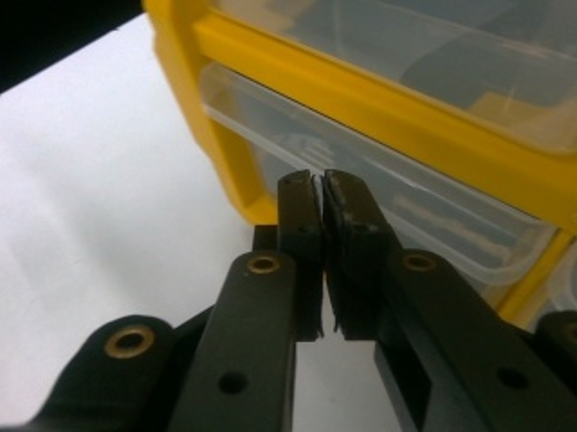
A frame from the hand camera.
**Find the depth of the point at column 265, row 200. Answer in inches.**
7.8

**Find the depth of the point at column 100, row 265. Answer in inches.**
8.9

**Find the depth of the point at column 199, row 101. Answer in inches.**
5.7

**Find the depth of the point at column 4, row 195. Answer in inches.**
10.6

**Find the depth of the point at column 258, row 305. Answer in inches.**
2.6

